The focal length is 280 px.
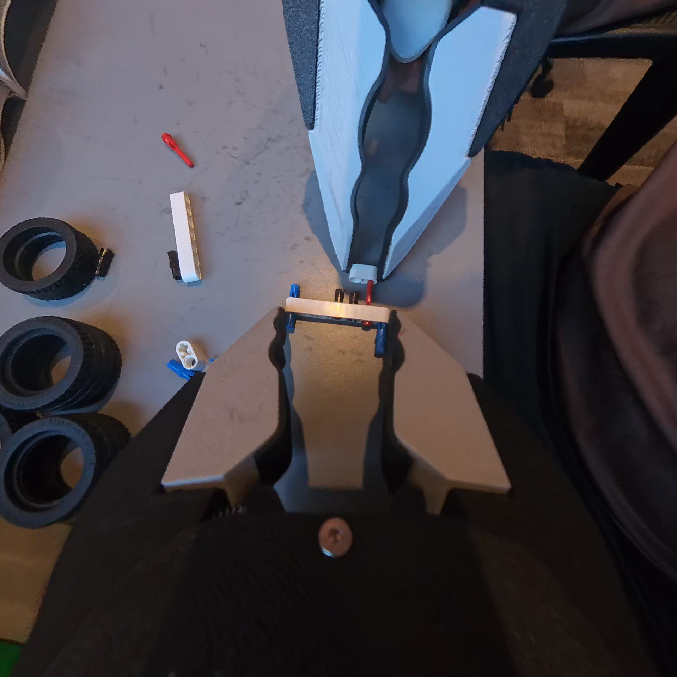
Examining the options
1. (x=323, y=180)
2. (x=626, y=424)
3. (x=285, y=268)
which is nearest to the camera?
(x=323, y=180)

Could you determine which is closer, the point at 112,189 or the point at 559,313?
the point at 112,189

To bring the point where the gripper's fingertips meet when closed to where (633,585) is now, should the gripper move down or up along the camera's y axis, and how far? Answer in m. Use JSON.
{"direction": "down", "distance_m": 0.194}

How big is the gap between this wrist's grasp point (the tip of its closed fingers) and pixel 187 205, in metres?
0.11

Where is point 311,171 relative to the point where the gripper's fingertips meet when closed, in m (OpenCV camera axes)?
(-0.016, -0.087, 0.022)

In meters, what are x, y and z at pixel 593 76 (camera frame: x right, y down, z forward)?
(0.956, -0.984, 1.066)

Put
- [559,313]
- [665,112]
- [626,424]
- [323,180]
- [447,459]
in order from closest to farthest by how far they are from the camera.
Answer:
[447,459], [323,180], [626,424], [559,313], [665,112]

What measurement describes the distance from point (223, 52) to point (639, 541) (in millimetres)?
441

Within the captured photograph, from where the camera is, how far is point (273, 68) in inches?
7.50

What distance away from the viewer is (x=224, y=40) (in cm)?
19.5

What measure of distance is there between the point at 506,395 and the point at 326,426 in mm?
187

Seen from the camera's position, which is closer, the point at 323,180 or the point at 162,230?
the point at 323,180

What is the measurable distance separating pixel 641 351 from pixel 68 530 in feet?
1.06

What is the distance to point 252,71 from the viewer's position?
0.623 ft

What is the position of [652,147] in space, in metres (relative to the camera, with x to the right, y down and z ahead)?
(1.103, -0.672, 0.999)

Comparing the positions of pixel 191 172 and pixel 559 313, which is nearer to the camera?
pixel 191 172

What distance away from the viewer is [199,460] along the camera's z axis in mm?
66

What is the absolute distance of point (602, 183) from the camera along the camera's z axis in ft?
0.92

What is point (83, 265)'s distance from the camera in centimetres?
14.9

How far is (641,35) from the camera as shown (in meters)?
0.20

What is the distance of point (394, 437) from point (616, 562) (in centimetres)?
27.5

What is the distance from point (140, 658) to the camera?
0.124 feet

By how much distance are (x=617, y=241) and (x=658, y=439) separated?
132mm

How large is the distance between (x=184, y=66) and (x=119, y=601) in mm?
275

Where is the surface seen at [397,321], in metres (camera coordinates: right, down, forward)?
(0.025, -0.007, 0.119)

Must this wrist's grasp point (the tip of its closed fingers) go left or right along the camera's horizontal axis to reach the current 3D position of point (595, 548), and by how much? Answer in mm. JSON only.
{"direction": "right", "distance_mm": 47}

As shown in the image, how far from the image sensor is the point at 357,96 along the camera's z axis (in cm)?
11.0
